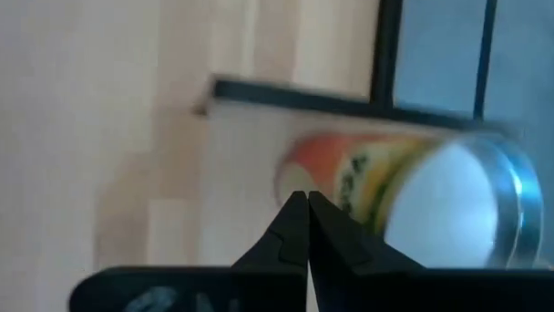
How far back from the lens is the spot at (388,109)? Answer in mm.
Around 159 mm.
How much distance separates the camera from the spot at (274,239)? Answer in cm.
Looks like 6.8 cm.
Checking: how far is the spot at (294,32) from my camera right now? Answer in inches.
It's about 12.7 in away.
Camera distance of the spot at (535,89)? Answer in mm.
1636 mm from the camera.
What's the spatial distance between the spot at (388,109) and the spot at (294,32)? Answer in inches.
~7.9 in
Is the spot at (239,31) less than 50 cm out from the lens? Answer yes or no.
yes
